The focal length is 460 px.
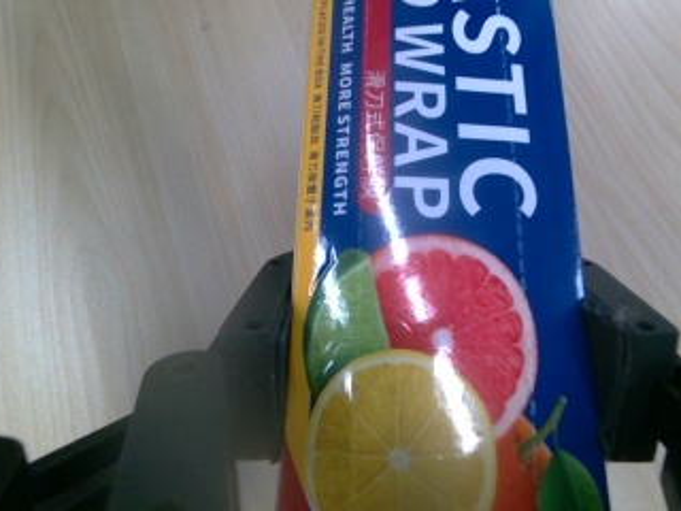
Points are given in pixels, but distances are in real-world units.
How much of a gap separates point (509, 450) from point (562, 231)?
0.033 m

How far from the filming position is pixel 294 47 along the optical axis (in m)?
0.234

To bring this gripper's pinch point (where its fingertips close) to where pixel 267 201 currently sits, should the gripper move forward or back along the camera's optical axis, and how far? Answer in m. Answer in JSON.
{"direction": "forward", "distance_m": 0.098}

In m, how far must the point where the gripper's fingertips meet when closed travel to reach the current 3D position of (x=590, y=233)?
0.124

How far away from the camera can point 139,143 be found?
0.731 feet

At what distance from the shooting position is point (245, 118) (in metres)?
0.223

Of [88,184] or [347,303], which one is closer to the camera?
[347,303]

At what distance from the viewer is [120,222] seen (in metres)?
0.211

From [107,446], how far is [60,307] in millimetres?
162

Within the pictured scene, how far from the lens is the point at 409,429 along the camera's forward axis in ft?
0.199

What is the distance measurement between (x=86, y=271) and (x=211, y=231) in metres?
0.054

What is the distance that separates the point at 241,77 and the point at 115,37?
0.070 m

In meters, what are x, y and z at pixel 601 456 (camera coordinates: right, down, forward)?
(0.037, 0.028, 0.062)

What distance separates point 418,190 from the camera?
7.1 cm

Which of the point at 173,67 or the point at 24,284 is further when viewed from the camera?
the point at 173,67

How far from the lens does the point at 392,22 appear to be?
8.0 centimetres

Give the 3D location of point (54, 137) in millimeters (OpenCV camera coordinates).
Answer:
(-132, -55, 227)

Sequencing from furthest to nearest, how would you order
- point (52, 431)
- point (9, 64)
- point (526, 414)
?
point (9, 64) > point (52, 431) > point (526, 414)

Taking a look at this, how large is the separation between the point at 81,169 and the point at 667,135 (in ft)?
0.897

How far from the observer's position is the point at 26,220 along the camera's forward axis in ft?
0.704

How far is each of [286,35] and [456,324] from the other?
8.51 inches

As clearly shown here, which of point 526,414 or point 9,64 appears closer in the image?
point 526,414

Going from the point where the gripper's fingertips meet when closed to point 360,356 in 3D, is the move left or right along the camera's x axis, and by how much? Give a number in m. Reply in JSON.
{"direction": "left", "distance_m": 0.017}

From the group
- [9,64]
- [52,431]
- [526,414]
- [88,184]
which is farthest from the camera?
[9,64]

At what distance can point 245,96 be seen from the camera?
227 mm

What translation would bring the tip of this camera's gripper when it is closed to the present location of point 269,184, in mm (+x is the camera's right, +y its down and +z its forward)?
(-51, -38, 101)

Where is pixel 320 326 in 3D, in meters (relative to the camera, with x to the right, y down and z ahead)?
(-0.003, 0.010, 0.067)
